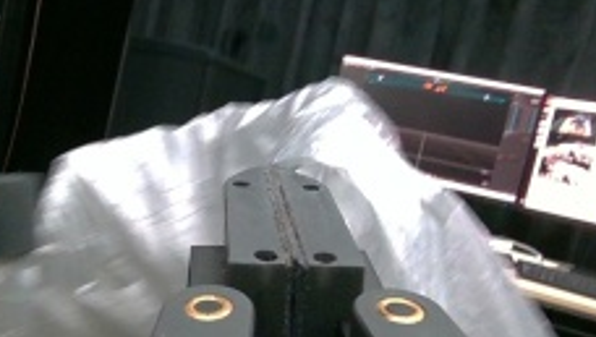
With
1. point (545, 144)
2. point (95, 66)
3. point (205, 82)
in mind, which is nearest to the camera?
point (95, 66)

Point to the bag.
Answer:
(192, 205)

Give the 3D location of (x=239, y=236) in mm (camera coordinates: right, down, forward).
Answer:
(-9, 11, 88)

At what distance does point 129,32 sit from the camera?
1.394 metres

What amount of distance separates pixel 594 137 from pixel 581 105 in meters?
0.097

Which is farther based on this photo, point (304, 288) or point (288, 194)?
point (288, 194)

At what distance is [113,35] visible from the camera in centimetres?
138.5

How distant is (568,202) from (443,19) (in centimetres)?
75.6

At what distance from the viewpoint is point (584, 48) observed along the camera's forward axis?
1.975 meters

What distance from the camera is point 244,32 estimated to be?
226.3 centimetres

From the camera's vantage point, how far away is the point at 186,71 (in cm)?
160.1

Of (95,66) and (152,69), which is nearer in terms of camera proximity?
(95,66)

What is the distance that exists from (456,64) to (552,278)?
32.36 inches

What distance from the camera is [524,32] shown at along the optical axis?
6.616ft

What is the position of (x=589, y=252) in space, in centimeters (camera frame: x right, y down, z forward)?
(90.5, 26.5, 191.5)

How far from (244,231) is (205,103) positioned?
61.50 inches

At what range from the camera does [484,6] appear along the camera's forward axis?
6.699 feet

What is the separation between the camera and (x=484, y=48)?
6.712 feet
